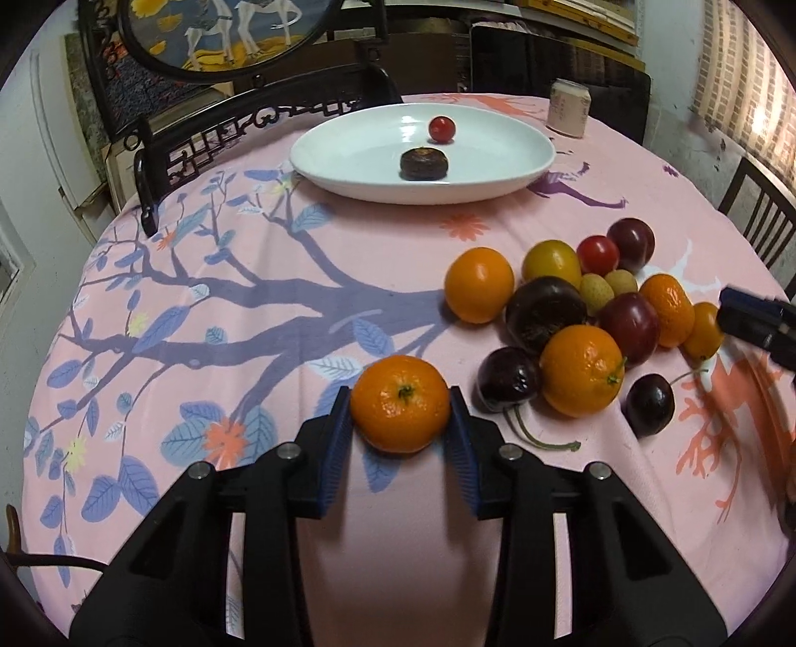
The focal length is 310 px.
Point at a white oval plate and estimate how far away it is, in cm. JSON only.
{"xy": [348, 183], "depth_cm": 19.0}
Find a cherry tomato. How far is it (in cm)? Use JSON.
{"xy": [441, 128], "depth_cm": 28.2}
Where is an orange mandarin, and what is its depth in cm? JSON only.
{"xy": [401, 404], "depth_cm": 10.0}
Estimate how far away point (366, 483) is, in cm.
11.1
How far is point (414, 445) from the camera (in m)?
0.102
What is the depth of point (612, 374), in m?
0.102
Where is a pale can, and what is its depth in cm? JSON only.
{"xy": [566, 115], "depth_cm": 33.6}
